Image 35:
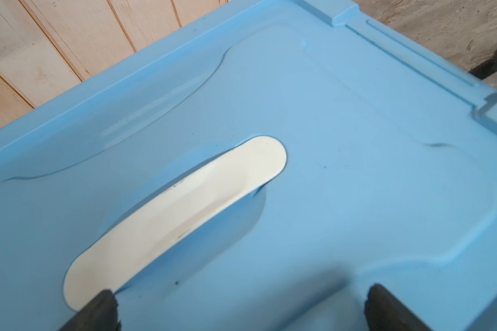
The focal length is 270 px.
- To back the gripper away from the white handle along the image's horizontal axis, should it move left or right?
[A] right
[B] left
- [A]
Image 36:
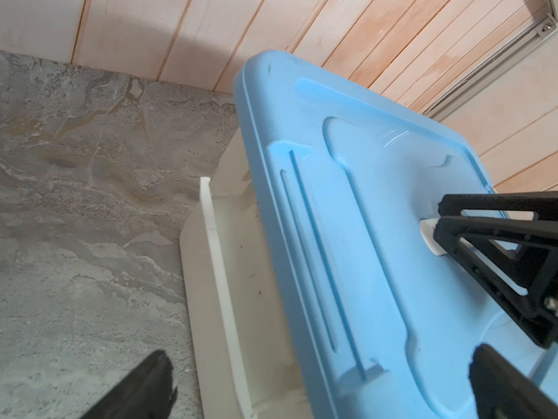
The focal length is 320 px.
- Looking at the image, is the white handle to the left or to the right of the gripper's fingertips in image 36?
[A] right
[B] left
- [A]
